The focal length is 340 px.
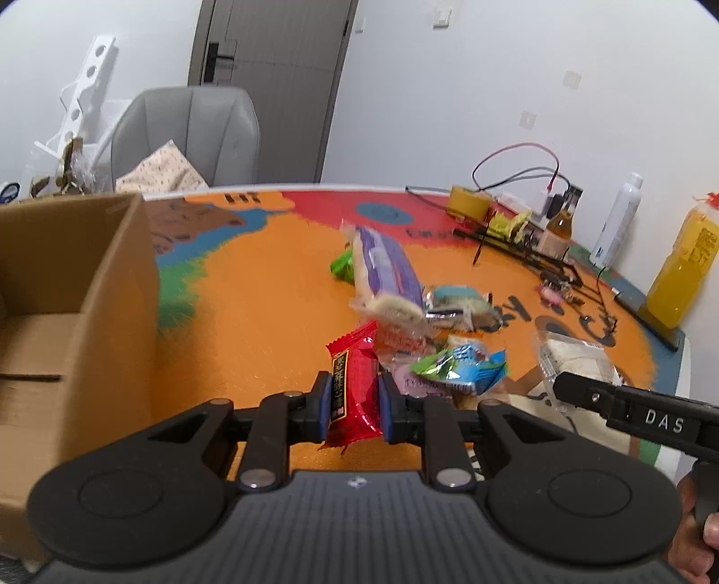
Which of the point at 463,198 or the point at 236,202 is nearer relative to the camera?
the point at 236,202

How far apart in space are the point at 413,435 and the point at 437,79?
1383mm

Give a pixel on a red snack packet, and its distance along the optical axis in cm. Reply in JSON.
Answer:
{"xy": [353, 391], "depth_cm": 13.3}

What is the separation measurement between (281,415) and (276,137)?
2047 millimetres

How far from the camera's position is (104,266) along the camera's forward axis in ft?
0.381

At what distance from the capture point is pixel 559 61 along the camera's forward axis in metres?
0.646

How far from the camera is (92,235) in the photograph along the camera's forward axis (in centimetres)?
18.0

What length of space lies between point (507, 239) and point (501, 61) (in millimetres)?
785

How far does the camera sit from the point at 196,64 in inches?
51.19

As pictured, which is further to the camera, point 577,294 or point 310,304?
point 577,294

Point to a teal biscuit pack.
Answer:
(454, 301)

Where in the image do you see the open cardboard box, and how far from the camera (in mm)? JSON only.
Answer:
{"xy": [68, 288], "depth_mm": 190}

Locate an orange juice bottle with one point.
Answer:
(683, 270)

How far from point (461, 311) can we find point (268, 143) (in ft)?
6.276

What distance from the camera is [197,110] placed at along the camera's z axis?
0.846 meters

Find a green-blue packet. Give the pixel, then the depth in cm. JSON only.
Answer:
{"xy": [459, 366], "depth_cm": 19.8}

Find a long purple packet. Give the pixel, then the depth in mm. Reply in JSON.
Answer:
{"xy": [387, 274], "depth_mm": 242}

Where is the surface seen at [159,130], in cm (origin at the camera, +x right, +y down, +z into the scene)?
(-60.9, -52.7, 80.5)

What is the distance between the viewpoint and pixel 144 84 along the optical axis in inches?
48.09

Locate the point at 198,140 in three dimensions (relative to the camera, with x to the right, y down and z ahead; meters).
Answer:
(-0.496, -0.504, 0.885)

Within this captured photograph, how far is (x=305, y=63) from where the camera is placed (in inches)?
62.31

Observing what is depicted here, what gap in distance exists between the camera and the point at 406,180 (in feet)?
4.467

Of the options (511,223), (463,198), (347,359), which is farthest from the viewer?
(463,198)
